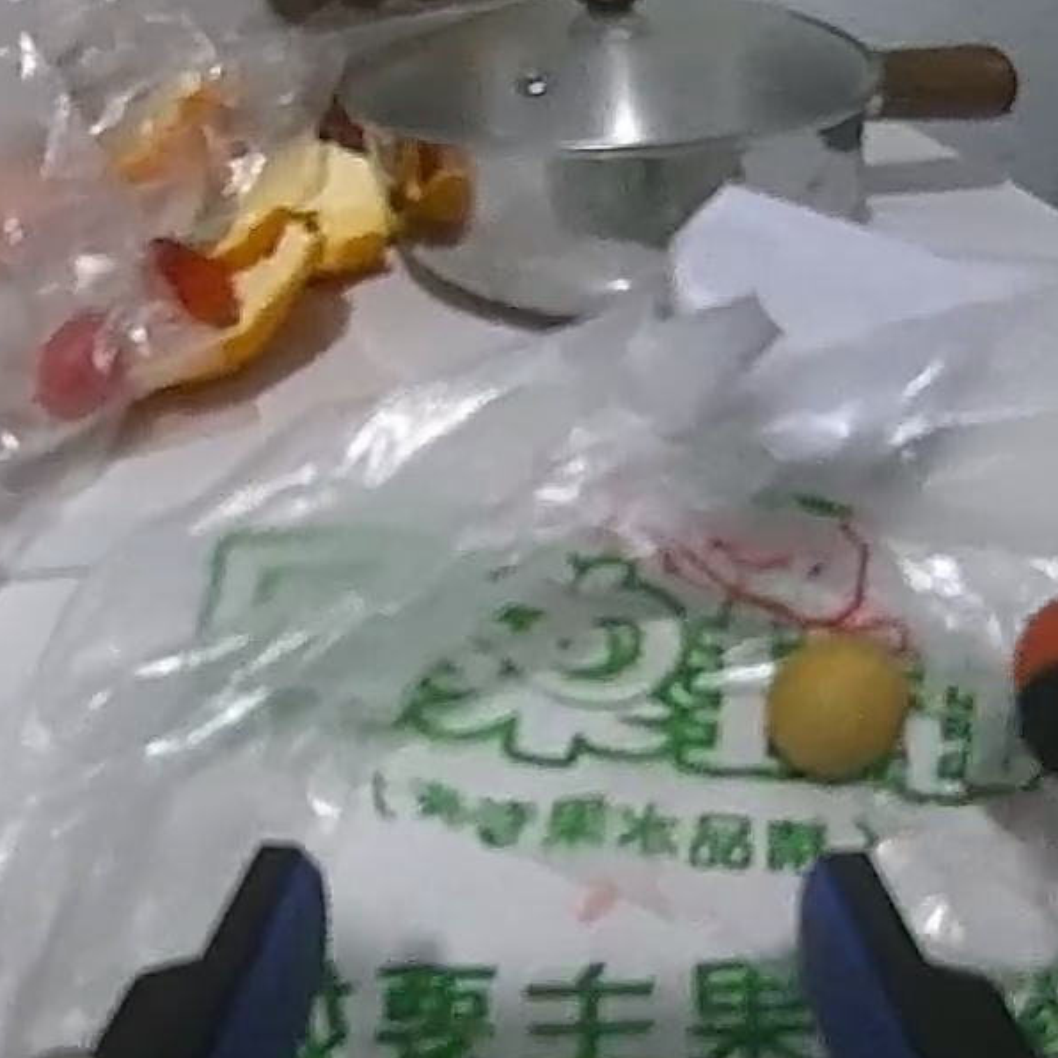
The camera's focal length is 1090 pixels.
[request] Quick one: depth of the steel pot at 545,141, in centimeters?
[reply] around 27.7 cm
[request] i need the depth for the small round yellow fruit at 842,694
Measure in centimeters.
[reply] around 18.1 cm
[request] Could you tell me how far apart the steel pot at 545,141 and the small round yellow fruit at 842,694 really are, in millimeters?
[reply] around 178 mm
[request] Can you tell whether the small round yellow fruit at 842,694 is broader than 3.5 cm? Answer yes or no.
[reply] no
